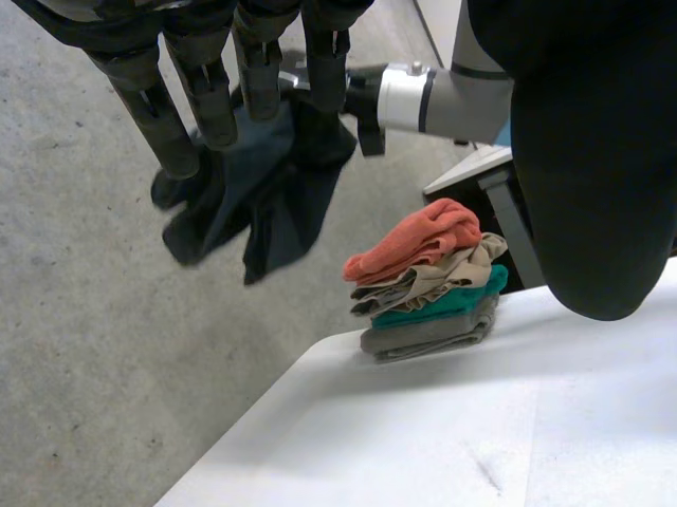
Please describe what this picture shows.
The picture shows a robot's black gripper fingers and a robotic arm holding a dark cloth near a white table, on which a stack of coloured fabric items rests, with a grey floor behind.

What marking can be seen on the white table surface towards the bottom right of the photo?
There is a faint dark scuff mark on the white surface.

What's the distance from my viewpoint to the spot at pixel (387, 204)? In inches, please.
59.2

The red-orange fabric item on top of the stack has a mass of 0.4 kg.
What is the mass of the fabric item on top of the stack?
The fabric item on top of the stack has a mass of 0.4 kg.

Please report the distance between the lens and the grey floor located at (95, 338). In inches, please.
24.7

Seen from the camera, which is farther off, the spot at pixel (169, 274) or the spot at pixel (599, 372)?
spot at pixel (169, 274)

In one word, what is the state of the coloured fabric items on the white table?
Folded

